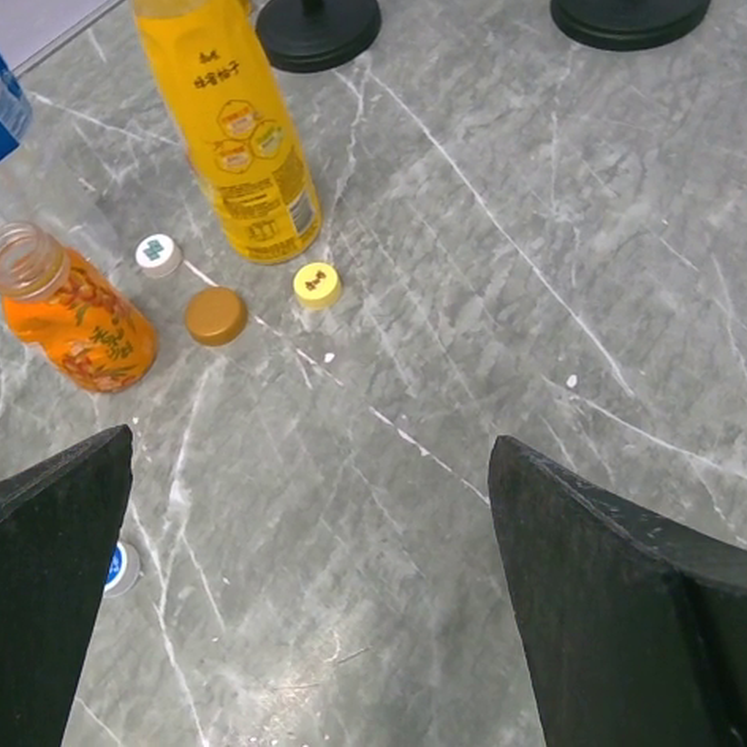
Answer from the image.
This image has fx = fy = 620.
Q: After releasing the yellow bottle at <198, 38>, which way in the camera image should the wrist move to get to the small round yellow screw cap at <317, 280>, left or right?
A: Right
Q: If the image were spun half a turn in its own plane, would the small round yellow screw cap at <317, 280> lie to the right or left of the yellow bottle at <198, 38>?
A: Left
